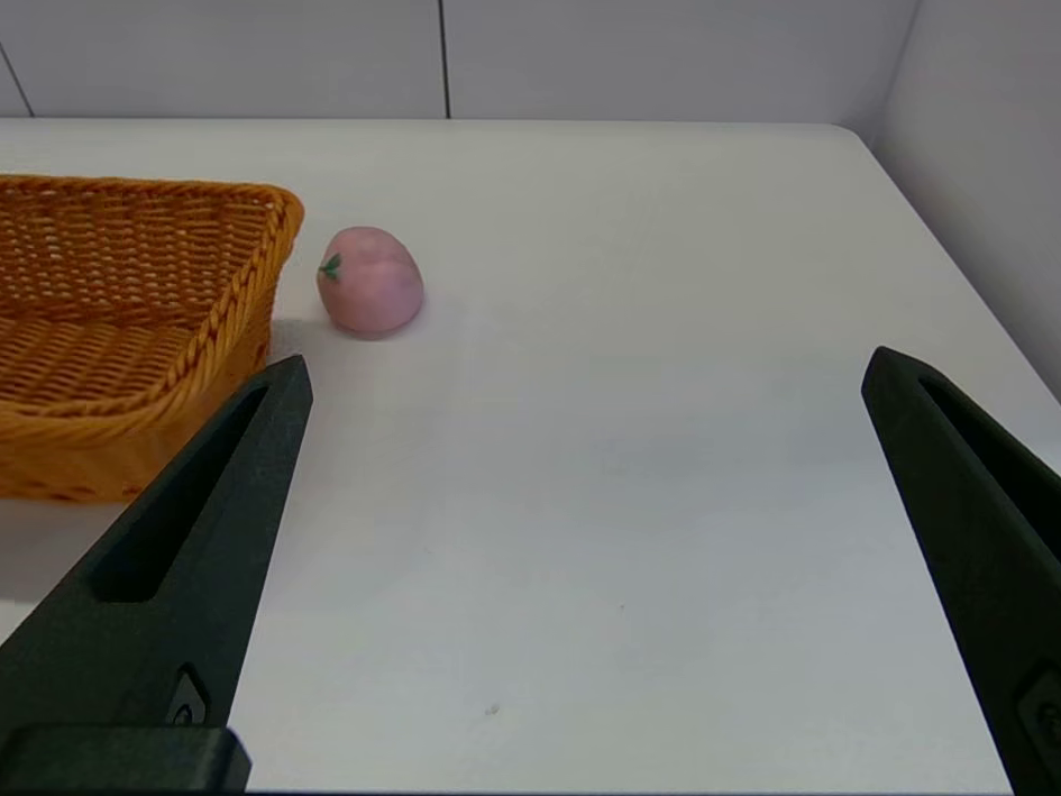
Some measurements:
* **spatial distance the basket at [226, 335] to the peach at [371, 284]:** 104 millimetres.
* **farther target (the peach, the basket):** The peach.
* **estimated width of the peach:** 58 millimetres.
